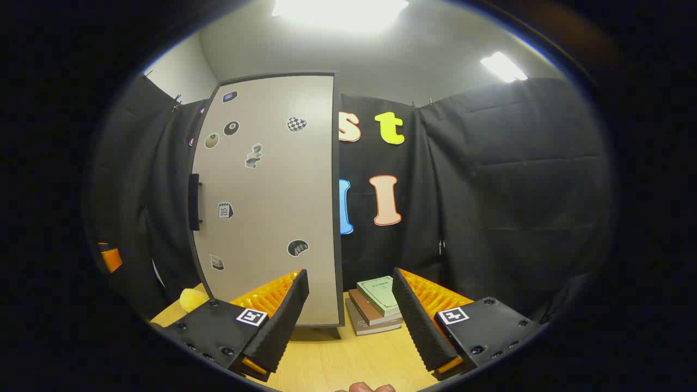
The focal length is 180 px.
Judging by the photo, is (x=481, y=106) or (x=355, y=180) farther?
(x=355, y=180)

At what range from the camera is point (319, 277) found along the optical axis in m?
0.37

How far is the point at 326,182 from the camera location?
0.38 meters

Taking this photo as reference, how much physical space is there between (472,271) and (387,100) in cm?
140.5

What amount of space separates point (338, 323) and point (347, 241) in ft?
2.33

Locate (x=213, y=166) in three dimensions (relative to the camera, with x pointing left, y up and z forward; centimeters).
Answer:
(33.0, 9.2, 31.9)

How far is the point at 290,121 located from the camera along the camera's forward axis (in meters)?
0.36

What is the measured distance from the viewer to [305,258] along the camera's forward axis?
36.7cm

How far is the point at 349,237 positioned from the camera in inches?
43.08

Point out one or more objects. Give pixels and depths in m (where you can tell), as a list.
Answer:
- cabinet door [267,201]: 0.349 m
- handle [194,201]

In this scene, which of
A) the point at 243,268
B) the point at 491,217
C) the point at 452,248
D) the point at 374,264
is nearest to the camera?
the point at 243,268

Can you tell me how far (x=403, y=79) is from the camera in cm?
106.9

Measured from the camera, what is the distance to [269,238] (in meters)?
0.35

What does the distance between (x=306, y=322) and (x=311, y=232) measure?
1.030ft

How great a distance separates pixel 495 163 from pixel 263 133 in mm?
864

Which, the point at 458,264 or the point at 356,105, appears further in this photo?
the point at 356,105

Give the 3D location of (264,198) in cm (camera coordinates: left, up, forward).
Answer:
(18.6, 0.3, 34.8)

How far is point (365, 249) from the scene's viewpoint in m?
1.07
